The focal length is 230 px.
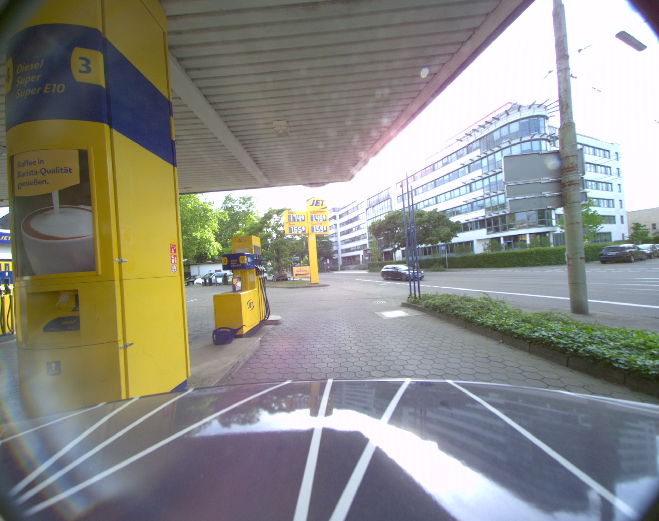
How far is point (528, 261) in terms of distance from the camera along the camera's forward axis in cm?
2434

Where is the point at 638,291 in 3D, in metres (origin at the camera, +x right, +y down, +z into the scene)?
(12.14, 1.13, 9.14)

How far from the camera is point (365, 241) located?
67.7m

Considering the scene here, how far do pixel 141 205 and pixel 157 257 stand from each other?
0.54m

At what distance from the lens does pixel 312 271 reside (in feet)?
68.4

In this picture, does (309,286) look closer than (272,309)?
No

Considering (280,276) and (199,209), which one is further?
(199,209)

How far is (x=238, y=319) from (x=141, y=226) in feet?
8.99

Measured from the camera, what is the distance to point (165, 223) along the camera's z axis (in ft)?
8.56

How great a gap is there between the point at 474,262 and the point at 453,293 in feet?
67.6

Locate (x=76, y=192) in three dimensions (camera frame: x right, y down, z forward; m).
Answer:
(-1.97, -0.54, 1.79)

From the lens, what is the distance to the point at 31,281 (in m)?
1.75

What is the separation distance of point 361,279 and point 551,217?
92.2 feet

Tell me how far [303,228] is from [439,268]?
19.3 m

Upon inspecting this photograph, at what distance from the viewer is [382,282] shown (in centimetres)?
2117

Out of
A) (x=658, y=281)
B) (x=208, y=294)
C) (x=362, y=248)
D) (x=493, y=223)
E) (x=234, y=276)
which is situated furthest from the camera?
(x=362, y=248)

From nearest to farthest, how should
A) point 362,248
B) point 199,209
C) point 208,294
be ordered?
point 208,294
point 199,209
point 362,248

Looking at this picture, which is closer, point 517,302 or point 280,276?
point 517,302

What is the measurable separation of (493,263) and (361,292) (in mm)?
21157

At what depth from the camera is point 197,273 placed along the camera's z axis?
35668 mm

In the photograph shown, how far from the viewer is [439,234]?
29.6 metres

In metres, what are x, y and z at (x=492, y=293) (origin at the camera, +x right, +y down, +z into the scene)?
(7.99, 1.48, 11.44)

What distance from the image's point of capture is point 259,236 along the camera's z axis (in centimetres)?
2590
